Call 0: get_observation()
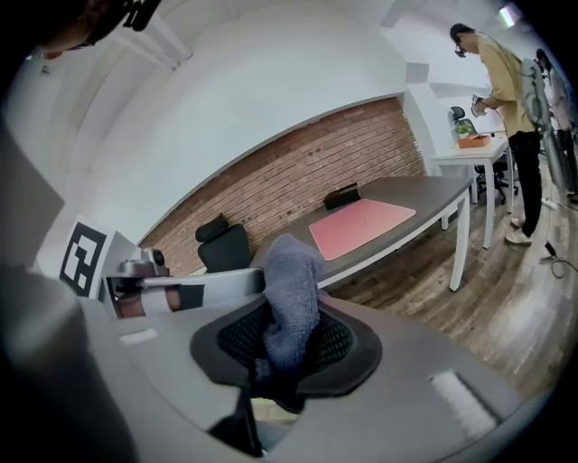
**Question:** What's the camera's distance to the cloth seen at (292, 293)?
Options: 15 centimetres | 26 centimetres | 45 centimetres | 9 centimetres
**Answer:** 9 centimetres

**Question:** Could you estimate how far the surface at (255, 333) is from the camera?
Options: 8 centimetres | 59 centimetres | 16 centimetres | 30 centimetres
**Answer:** 8 centimetres

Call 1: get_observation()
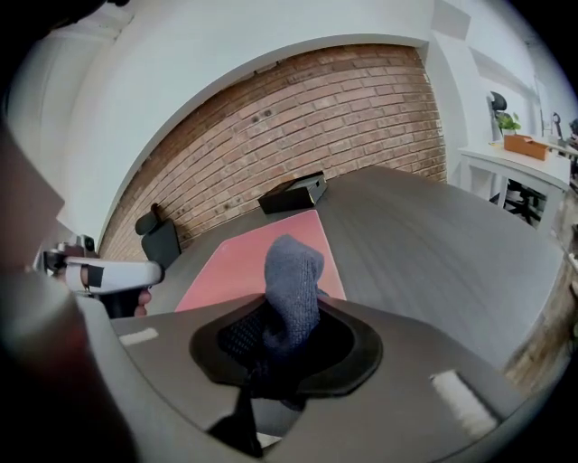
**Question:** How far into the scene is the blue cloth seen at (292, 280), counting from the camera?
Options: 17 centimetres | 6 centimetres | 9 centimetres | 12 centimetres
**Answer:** 9 centimetres

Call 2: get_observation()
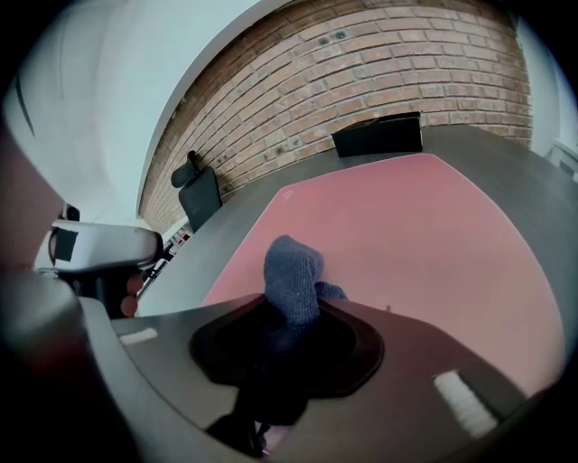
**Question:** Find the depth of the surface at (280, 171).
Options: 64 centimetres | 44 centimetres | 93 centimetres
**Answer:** 64 centimetres

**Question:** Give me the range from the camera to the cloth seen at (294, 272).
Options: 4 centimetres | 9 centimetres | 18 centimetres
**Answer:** 9 centimetres

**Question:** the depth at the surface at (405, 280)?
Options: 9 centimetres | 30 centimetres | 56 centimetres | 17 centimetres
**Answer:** 9 centimetres

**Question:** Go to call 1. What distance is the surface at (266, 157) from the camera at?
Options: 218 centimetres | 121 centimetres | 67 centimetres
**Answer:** 67 centimetres

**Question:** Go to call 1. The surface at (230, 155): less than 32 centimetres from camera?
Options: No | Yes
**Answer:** No

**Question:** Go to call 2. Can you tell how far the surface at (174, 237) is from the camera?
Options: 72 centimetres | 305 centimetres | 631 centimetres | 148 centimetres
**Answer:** 148 centimetres

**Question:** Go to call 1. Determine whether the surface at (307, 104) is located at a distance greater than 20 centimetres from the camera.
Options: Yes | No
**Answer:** Yes

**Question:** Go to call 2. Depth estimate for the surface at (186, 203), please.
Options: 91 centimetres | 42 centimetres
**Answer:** 91 centimetres

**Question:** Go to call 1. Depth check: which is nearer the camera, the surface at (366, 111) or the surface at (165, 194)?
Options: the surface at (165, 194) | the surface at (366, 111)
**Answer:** the surface at (366, 111)

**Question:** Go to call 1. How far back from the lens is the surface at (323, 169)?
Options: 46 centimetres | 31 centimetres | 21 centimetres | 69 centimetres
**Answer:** 69 centimetres

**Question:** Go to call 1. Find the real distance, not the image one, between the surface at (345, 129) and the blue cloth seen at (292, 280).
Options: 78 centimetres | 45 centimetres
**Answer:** 78 centimetres

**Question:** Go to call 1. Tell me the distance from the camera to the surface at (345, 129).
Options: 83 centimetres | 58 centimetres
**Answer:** 58 centimetres

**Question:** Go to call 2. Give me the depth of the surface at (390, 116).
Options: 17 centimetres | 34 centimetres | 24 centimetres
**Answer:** 34 centimetres

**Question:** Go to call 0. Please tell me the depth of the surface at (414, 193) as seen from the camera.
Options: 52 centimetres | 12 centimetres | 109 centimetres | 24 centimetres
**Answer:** 52 centimetres

